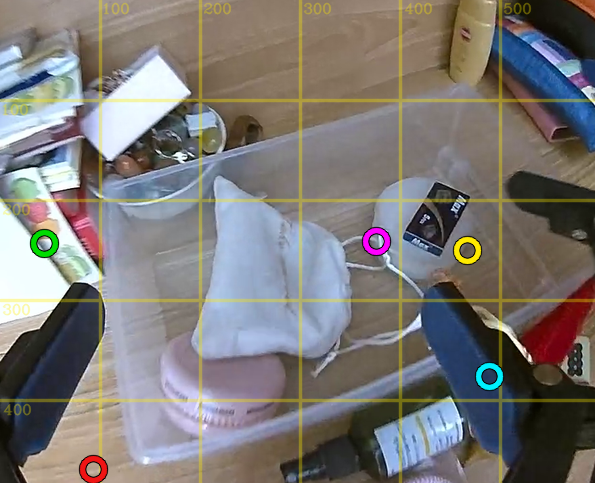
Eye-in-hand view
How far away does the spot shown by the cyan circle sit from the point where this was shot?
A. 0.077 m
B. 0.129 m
A

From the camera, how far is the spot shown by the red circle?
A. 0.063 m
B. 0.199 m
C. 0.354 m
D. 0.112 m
B

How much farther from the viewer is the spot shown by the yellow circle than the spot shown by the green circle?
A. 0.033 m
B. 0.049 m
B

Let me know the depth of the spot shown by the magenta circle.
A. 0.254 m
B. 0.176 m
A

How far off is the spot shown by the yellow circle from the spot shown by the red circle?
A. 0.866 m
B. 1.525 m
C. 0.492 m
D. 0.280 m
D

